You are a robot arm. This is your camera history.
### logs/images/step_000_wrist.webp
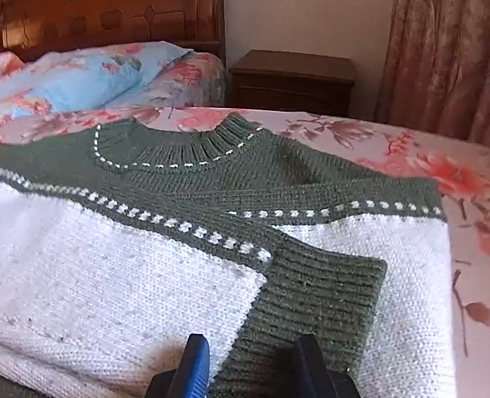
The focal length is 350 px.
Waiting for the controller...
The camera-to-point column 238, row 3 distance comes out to 4.7 feet.
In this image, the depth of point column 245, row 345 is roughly 0.4 feet.
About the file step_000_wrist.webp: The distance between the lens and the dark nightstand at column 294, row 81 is 4.1 feet.
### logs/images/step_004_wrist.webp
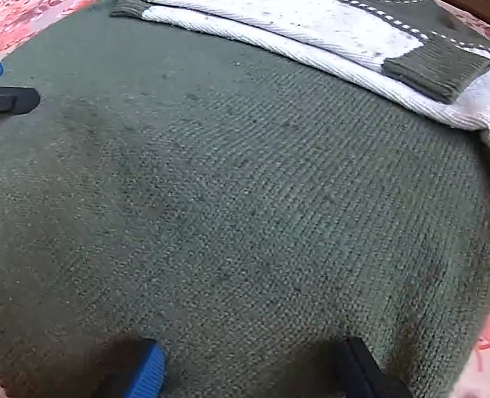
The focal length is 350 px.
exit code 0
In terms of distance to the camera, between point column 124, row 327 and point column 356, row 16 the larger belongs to point column 356, row 16.
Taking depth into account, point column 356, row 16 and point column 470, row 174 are 0.5 feet apart.
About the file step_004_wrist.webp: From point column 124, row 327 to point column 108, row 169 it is 0.3 feet.
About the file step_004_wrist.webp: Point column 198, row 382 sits 0.3 feet from the camera.
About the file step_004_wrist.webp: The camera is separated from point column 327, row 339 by 0.4 feet.
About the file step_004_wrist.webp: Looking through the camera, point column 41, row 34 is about 0.9 feet away.
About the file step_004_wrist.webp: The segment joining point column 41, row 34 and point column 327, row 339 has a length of 1.2 feet.
